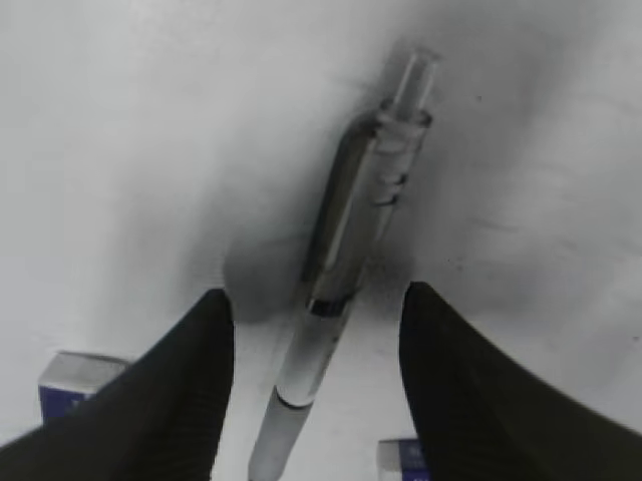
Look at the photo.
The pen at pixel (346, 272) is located 1.5 centimetres from the end effector's fingertips.
